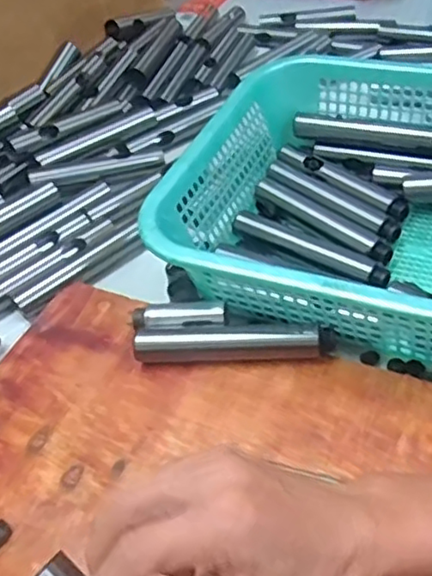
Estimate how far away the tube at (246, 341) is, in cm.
49.4
